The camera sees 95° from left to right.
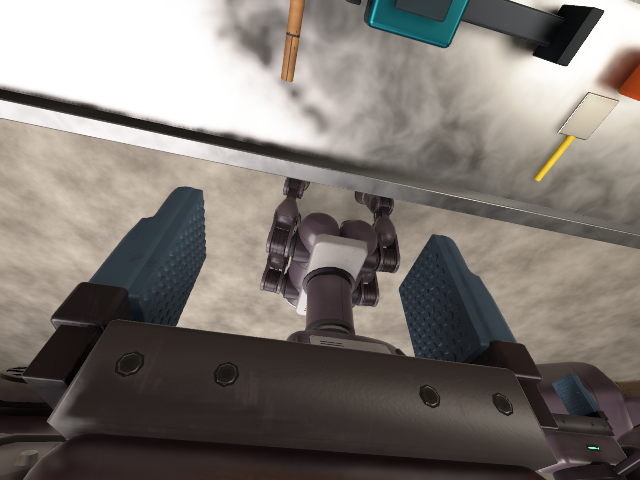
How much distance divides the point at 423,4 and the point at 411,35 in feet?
0.089

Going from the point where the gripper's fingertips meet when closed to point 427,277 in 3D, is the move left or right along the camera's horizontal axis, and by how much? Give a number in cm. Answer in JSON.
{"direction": "right", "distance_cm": 4.8}

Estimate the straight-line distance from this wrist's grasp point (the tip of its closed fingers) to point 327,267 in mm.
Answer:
903

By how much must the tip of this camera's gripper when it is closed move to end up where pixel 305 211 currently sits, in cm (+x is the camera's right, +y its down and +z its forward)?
(-7.7, -15.9, 147.9)

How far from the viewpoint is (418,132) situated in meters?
0.434

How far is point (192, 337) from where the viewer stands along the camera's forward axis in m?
0.061

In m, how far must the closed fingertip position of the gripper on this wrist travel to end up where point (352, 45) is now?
0.339

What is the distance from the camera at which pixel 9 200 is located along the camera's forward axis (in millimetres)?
1580

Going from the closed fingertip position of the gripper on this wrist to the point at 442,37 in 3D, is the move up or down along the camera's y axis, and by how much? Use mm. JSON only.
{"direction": "up", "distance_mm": 210}

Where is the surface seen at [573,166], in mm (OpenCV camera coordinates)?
(405, -117, 468)

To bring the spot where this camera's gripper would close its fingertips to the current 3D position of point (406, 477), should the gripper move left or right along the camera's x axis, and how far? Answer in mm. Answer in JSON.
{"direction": "right", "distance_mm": 18}

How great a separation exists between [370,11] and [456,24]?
3.43 inches

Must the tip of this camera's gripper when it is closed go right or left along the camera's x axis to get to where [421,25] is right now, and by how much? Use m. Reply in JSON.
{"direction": "right", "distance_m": 0.104}

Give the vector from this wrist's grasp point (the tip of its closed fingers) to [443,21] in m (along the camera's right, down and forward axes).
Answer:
(0.122, -0.215, 0.153)

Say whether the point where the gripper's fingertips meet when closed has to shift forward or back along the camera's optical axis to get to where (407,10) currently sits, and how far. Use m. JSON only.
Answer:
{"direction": "forward", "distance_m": 0.147}

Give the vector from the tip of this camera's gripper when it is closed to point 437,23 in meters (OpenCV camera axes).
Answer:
(0.119, -0.218, 0.161)

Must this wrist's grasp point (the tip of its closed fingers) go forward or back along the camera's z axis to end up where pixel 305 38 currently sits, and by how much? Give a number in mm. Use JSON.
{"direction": "forward", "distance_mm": 228}

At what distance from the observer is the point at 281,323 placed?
2336 mm

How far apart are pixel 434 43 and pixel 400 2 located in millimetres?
56

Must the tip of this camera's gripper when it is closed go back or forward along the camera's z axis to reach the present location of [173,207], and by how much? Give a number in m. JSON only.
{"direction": "back", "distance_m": 0.031}
